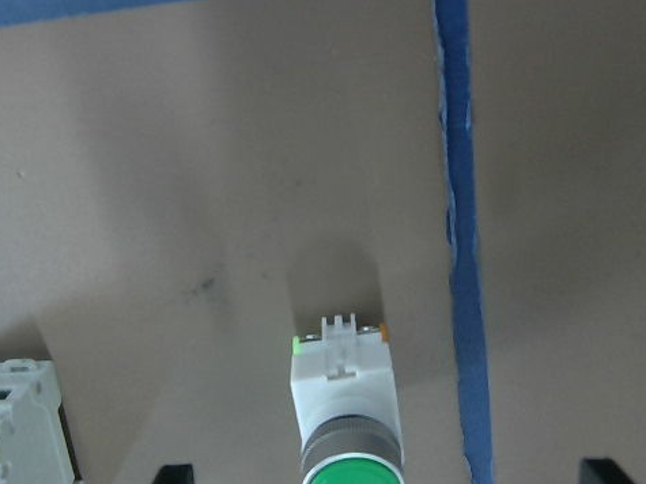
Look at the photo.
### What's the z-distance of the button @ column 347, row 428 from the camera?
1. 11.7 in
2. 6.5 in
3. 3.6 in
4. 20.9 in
2. 6.5 in

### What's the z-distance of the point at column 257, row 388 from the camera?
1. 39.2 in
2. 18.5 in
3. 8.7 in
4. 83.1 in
3. 8.7 in

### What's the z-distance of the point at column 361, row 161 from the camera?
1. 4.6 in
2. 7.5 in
2. 7.5 in

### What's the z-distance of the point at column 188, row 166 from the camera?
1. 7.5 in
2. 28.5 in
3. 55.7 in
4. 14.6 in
1. 7.5 in

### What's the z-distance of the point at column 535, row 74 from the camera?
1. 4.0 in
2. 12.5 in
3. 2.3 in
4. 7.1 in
4. 7.1 in

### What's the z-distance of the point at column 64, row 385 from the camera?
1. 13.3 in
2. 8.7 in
2. 8.7 in

